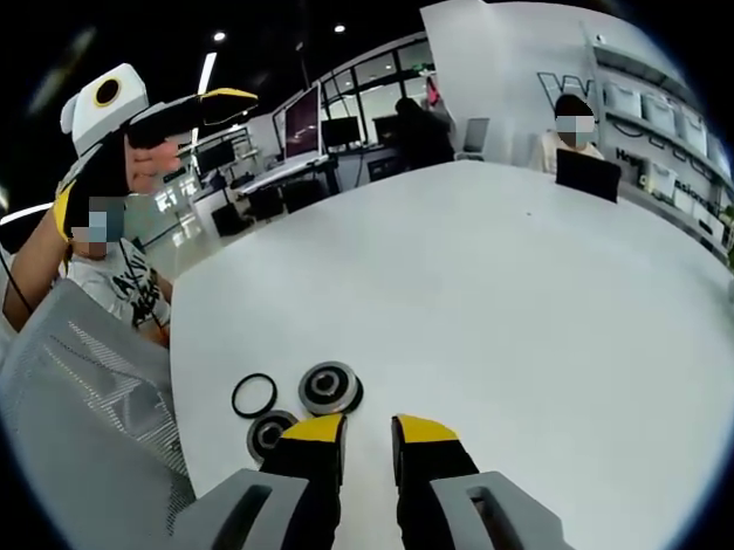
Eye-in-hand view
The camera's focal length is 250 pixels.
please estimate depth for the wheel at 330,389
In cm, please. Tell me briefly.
14.8 cm or so.
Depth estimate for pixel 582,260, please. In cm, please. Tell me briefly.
Maybe 24.5 cm.
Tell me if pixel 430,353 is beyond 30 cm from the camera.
Nope
